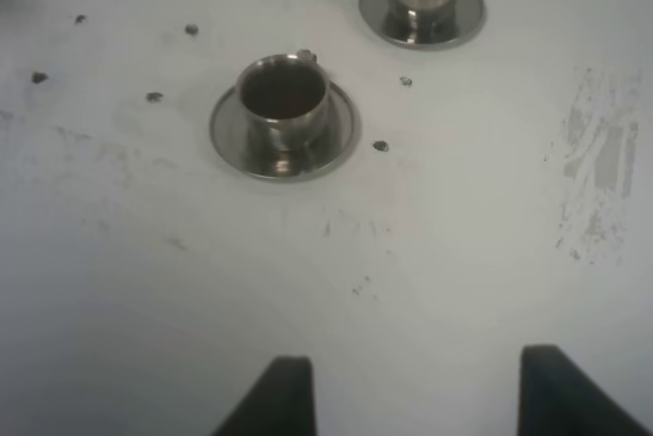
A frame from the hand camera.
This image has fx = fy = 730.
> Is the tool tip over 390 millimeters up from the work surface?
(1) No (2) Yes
1
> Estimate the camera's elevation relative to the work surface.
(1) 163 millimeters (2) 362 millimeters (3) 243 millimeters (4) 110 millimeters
2
